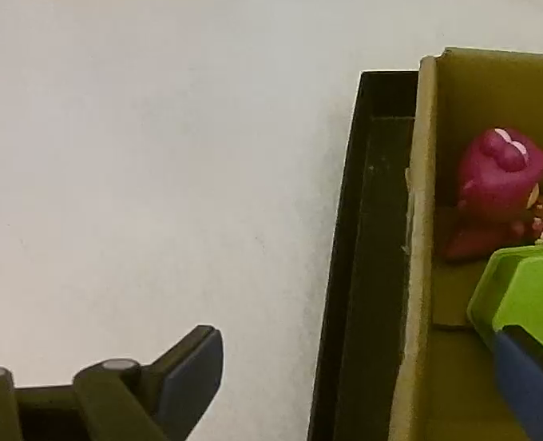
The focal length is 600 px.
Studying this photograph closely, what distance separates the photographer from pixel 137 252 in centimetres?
30.4

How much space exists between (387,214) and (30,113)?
0.272 meters

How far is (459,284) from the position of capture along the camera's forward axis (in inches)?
9.43

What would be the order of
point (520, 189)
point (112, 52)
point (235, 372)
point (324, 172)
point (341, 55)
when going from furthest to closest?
point (112, 52) > point (341, 55) > point (324, 172) > point (235, 372) > point (520, 189)

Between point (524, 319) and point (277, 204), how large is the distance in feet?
0.510

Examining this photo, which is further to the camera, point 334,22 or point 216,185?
point 334,22

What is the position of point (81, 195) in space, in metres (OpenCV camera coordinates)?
(-0.113, -0.014, 0.339)

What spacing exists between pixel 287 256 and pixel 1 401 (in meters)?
0.207

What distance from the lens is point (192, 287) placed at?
28.5 centimetres

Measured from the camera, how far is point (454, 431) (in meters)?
0.206

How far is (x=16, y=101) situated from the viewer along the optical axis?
0.418m

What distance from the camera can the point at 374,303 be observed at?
0.833 feet

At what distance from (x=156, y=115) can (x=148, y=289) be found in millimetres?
130

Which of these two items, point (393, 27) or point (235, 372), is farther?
point (393, 27)

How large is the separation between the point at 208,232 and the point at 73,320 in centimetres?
8.3

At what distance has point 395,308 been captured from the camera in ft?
0.821

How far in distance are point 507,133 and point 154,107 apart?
23.7 centimetres

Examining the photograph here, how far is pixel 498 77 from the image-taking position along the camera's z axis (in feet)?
0.683

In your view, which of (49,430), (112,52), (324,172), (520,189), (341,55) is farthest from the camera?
(112,52)

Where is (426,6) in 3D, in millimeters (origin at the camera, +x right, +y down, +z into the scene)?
(110, -155, 401)

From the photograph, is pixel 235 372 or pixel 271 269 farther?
pixel 271 269

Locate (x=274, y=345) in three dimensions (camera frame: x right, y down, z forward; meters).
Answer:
(0.000, 0.055, 0.257)

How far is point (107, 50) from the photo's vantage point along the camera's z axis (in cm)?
43.6
